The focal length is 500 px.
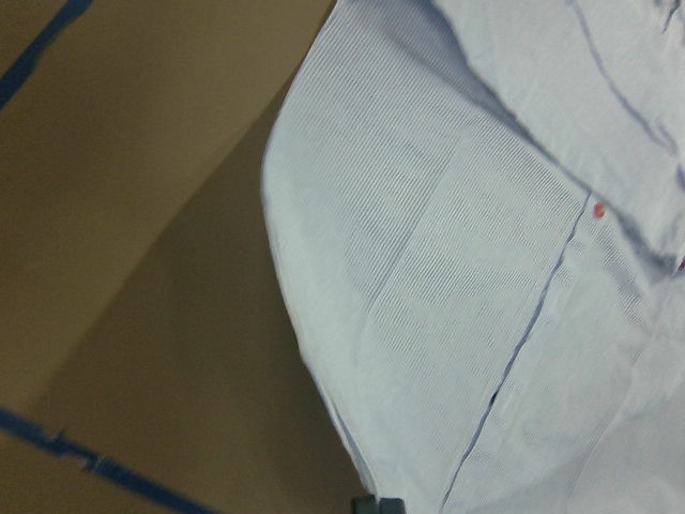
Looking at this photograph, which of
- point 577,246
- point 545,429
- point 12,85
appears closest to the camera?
point 12,85

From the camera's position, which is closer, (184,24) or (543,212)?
(184,24)

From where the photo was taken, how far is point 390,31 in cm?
36.4

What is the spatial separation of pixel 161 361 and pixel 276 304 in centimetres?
7.8

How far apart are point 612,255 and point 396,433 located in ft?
0.865

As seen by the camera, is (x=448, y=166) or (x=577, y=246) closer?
(x=448, y=166)

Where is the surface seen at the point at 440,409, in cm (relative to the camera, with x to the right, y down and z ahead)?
(7.4, 11.4, 37.8)

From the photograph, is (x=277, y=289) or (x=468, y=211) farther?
(x=468, y=211)

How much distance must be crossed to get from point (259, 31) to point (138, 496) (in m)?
0.298

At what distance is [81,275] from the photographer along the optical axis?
0.928ft

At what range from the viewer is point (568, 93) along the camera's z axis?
435mm

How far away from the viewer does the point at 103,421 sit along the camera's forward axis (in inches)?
11.33

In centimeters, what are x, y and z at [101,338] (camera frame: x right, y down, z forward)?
(-13.9, 4.5, 28.6)

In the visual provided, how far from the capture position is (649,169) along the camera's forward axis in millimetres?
474

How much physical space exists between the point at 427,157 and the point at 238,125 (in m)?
0.144

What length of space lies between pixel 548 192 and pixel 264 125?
25.0 centimetres

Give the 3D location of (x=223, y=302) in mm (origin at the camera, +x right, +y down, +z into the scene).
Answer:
(-76, 27, 314)

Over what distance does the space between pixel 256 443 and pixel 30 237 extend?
18.2 cm

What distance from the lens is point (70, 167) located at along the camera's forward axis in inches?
11.04

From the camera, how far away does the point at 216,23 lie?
0.313 metres

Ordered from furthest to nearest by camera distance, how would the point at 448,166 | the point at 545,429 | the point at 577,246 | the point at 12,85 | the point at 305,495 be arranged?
1. the point at 577,246
2. the point at 545,429
3. the point at 448,166
4. the point at 305,495
5. the point at 12,85

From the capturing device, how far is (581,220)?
44.2 centimetres

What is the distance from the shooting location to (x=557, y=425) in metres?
0.423
